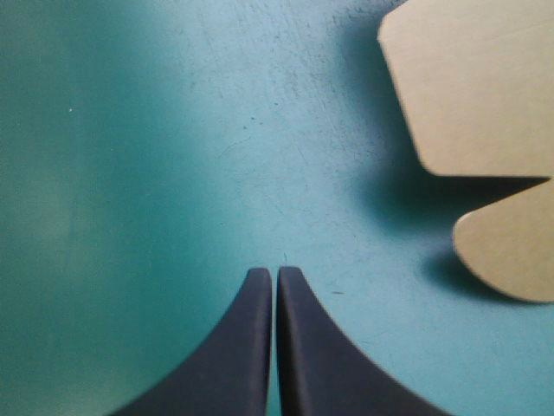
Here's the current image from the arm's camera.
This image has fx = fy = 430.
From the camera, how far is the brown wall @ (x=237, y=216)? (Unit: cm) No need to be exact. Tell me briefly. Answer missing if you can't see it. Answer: missing
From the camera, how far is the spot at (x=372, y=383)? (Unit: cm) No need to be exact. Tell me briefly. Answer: The depth is 7 cm.
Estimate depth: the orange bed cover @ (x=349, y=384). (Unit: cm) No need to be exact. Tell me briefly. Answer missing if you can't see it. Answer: missing
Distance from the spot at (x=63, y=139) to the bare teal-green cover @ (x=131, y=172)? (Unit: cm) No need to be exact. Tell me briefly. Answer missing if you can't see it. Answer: The distance is about 8 cm.
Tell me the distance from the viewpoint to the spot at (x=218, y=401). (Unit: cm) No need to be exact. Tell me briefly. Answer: The depth is 6 cm.
